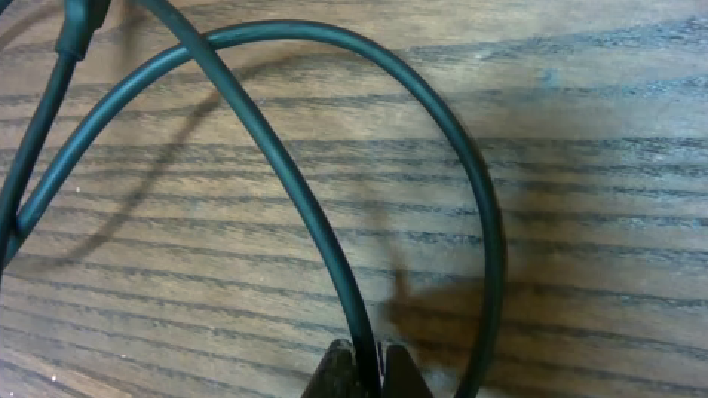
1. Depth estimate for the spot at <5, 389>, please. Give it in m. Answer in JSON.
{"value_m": 0.161}
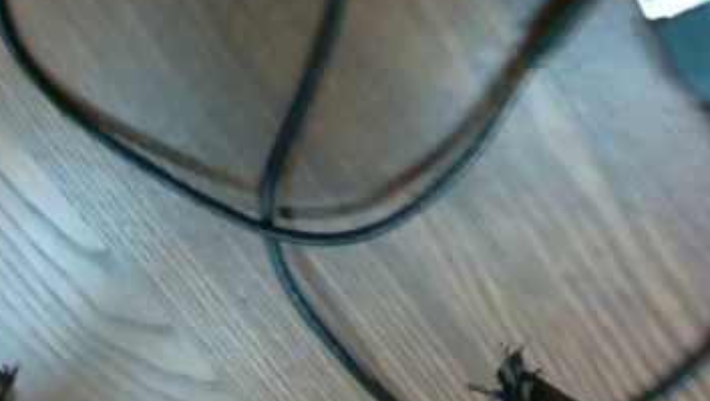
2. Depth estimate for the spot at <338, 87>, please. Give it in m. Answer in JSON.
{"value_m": 0.218}
